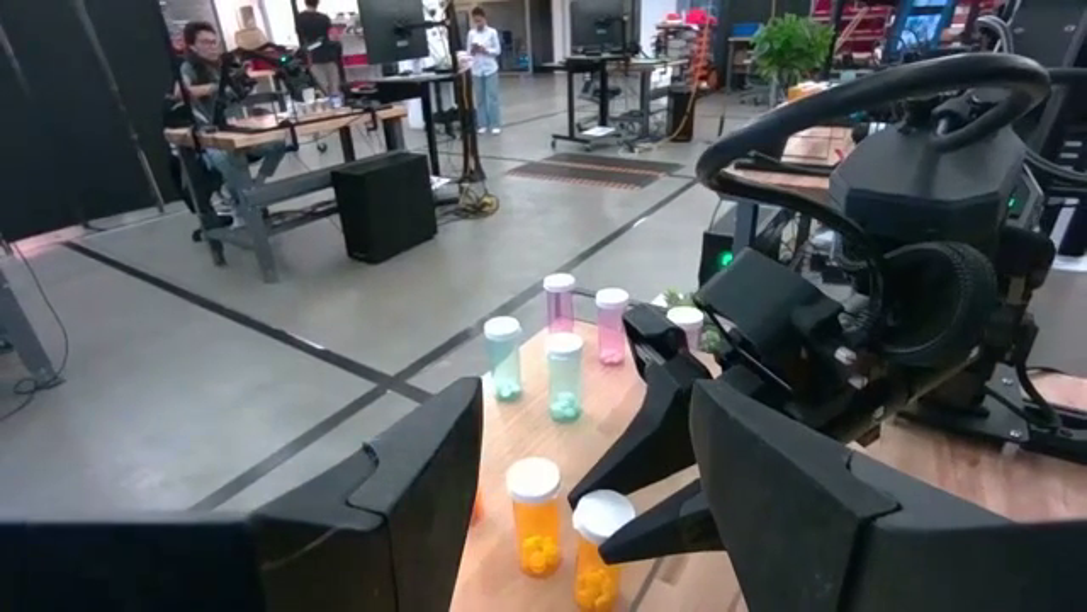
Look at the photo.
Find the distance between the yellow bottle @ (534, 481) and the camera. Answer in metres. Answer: 0.269 metres
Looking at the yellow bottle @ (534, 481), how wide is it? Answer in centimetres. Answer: 2.1 centimetres
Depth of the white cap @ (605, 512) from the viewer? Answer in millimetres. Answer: 253 millimetres
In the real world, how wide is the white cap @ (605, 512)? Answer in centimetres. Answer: 2.6 centimetres
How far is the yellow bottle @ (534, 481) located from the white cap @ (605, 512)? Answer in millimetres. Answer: 38 millimetres
